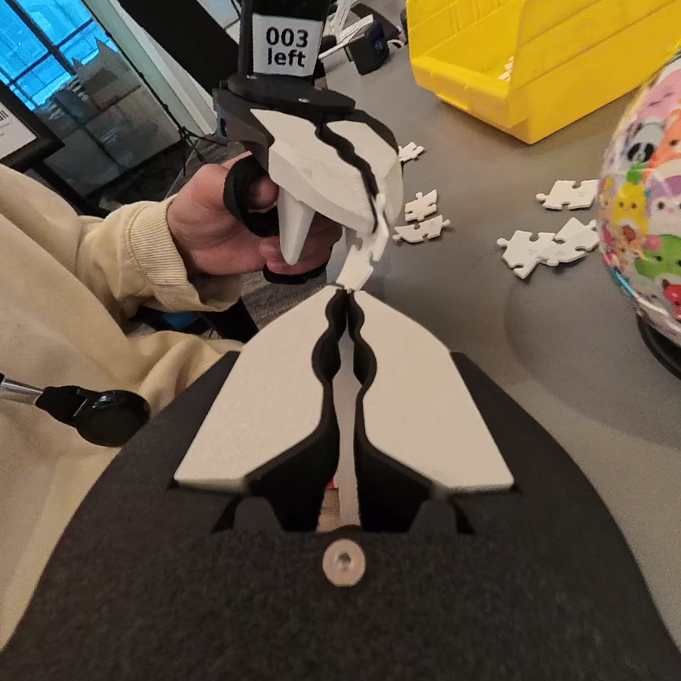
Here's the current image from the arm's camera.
> How far into the scene is the spot at x=190, y=390, counting from the camera?
Approximately 83 mm.
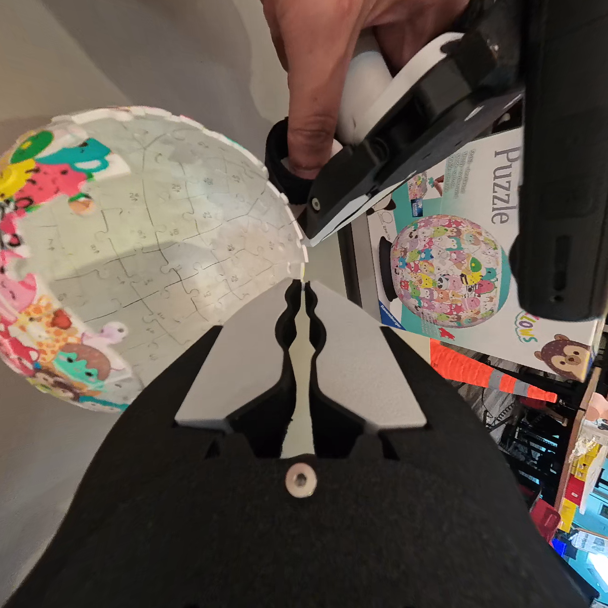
> How far into the scene is the spot at x=256, y=411, counting from the camera?
Approximately 66 mm.
